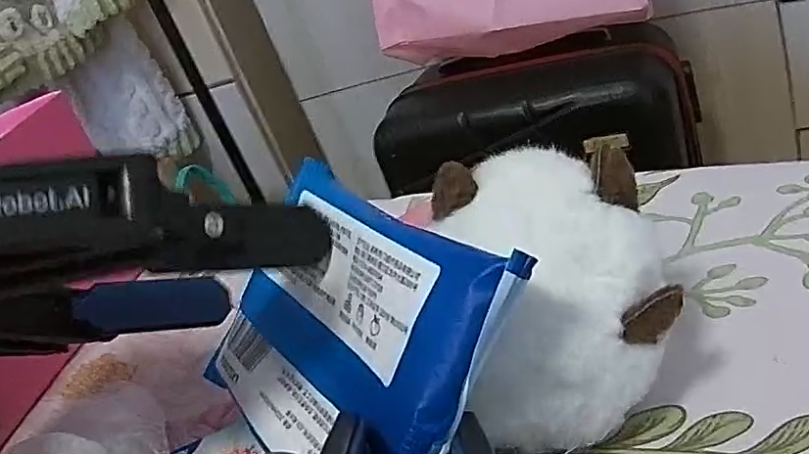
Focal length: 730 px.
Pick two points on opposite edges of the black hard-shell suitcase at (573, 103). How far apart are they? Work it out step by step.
True size ≈ 36.3 cm
Endpoints: (381, 121), (696, 92)
Apparent size = √((696 - 381)² + (121 - 92)²) = 316 px
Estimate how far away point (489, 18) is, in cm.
76.0
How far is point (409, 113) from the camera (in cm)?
82.9
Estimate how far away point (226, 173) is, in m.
1.364
